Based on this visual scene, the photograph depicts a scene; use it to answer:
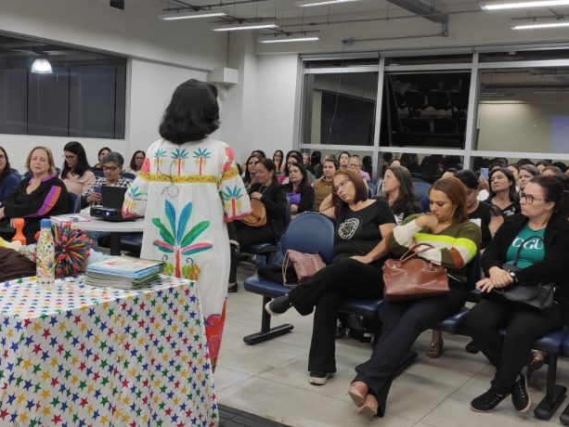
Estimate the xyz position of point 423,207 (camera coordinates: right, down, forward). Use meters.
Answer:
(1.26, -0.05, 6.02)

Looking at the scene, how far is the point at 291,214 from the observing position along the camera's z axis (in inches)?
243

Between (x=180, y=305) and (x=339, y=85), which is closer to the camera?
(x=180, y=305)

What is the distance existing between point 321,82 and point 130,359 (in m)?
10.7

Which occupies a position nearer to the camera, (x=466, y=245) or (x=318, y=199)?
(x=466, y=245)

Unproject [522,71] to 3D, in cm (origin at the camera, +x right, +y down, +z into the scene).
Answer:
(375, -224, 1057)

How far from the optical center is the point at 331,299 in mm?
3510

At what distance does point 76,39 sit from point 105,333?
840cm

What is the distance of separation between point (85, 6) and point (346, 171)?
7112 mm

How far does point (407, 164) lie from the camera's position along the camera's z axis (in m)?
11.4

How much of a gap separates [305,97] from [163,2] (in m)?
3.24

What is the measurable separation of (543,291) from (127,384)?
2.08 m

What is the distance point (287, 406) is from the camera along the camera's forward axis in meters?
3.16

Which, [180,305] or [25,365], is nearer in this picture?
[25,365]

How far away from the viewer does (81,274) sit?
8.10 feet

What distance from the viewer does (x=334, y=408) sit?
3156 millimetres

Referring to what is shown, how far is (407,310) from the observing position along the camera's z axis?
335 cm

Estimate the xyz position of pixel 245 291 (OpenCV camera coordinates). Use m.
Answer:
(-0.34, 0.68, 5.64)

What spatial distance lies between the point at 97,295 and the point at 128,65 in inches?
359

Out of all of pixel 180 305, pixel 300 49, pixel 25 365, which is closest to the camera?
pixel 25 365

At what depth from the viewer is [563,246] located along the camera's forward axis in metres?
3.28

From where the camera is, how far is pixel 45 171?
4.71m

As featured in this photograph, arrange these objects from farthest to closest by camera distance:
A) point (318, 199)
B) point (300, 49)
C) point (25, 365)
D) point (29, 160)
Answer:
point (300, 49) > point (318, 199) > point (29, 160) > point (25, 365)
